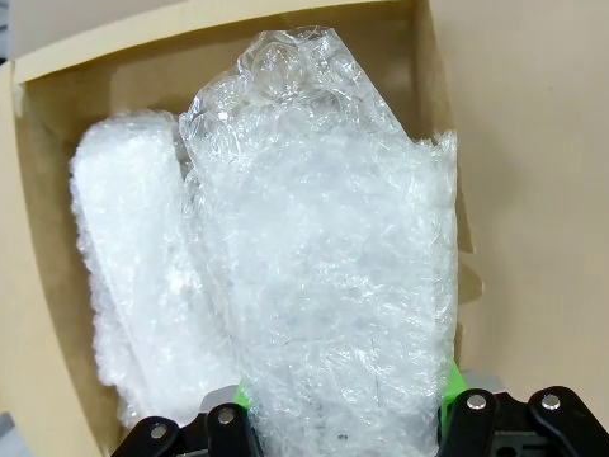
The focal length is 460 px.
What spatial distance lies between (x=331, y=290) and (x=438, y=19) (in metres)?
0.18

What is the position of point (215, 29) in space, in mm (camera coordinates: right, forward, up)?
(-36, 165, 76)

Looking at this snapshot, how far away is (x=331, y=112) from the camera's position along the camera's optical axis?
0.10m

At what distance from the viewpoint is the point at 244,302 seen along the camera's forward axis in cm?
10.8

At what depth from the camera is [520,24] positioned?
212 mm

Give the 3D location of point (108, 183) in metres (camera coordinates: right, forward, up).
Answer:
(-0.083, 0.182, 0.018)

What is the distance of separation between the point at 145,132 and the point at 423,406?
148 millimetres

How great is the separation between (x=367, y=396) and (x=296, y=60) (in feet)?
0.28

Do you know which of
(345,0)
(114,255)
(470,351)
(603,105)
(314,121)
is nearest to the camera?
(314,121)

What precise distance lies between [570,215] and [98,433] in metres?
0.29

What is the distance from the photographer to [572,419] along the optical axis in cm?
9.1

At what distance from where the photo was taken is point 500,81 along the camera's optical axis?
0.22 meters

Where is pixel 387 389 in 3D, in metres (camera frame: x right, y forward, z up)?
(0.020, 0.109, -0.040)

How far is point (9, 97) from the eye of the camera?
17.9 cm

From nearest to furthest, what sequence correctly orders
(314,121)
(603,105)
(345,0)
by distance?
1. (314,121)
2. (345,0)
3. (603,105)

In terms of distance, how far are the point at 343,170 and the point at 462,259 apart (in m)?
0.17

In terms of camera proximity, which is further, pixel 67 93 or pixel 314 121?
pixel 67 93

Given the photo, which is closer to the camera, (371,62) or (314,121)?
(314,121)

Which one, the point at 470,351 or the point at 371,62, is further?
the point at 470,351

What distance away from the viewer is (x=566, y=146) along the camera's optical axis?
0.22 metres

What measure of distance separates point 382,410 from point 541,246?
0.570 ft

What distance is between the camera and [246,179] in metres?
0.10

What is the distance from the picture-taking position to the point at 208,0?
0.494ft
